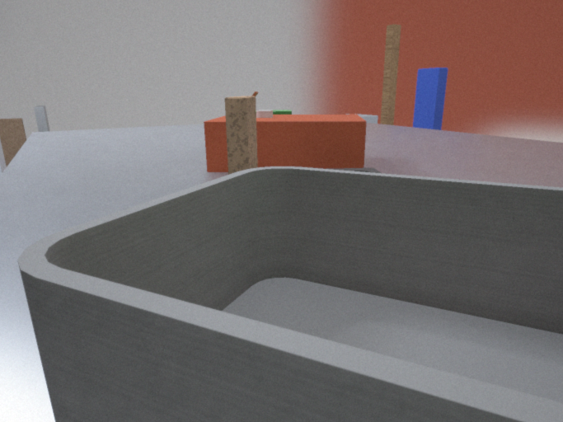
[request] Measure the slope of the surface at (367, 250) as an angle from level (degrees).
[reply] 90 degrees
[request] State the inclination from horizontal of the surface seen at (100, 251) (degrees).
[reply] 90 degrees
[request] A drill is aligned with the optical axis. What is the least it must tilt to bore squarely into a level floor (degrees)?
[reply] 73 degrees
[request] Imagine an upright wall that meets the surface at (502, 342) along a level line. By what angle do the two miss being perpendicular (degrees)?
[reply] 0 degrees
